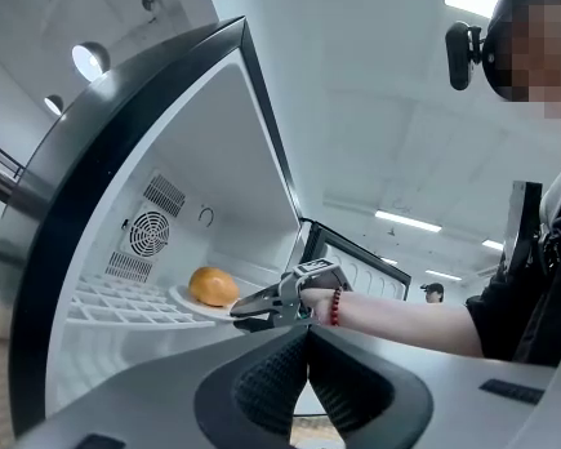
The surface at (346,116) appears at a camera distance of 2.6 m.
The Euclidean distance from the surface at (457,209) to the surface at (448,118) measures 2.1 m.
In camera coordinates, the surface at (448,118) has a depth of 1.9 m.
The direct distance between the surface at (281,187) and the surface at (320,69) works out to 2.8 m.
